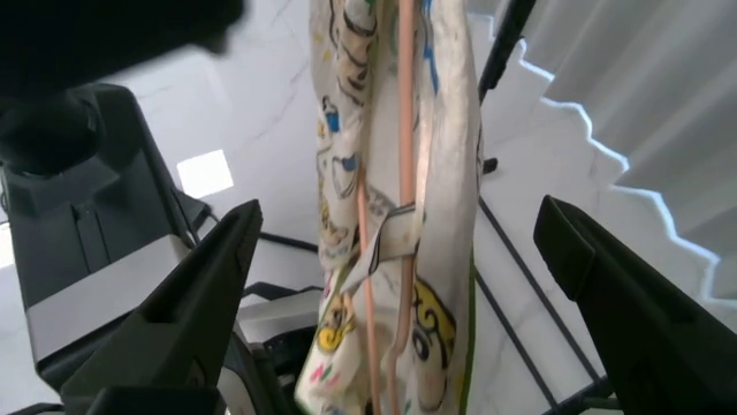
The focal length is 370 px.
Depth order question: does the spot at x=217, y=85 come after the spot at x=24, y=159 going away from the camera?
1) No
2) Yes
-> 2
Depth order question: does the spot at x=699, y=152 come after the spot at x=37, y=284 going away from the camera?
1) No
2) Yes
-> 2
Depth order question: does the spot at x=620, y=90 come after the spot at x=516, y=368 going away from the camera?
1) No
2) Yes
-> 2
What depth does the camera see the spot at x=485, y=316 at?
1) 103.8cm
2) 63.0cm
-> 1
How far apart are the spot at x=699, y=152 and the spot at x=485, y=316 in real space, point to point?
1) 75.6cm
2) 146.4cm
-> 1
